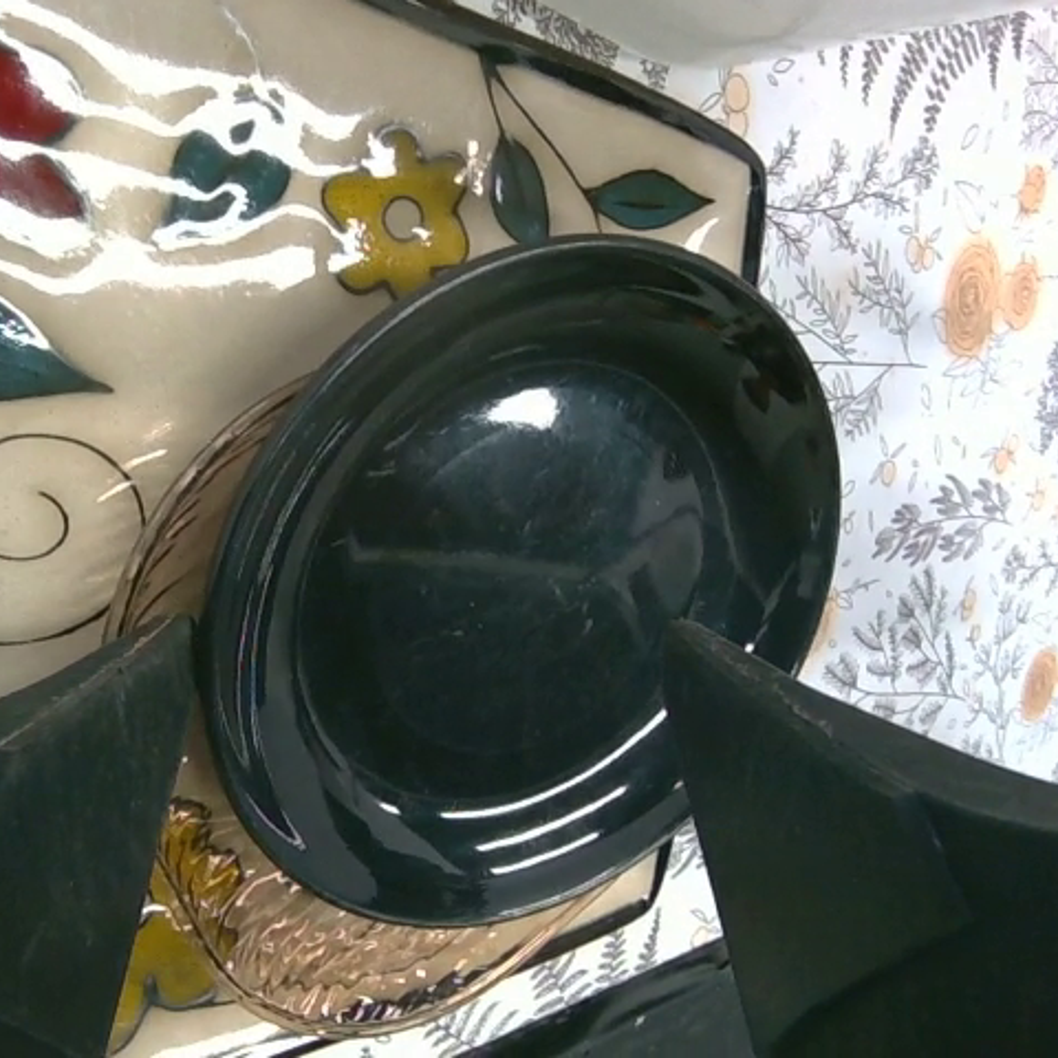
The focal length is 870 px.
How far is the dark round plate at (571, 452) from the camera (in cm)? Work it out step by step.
Actual span ~ 14.3 cm
Edges: (294, 879), (736, 276)
Apparent span = sqrt((736 - 294)**2 + (879 - 276)**2) = 748 px
Depth = focal length * actual span / apparent span = 870 * 14.3 / 748 = 16.6 cm
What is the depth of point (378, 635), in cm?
16.9
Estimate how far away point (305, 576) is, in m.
0.154
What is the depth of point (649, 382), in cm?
18.5
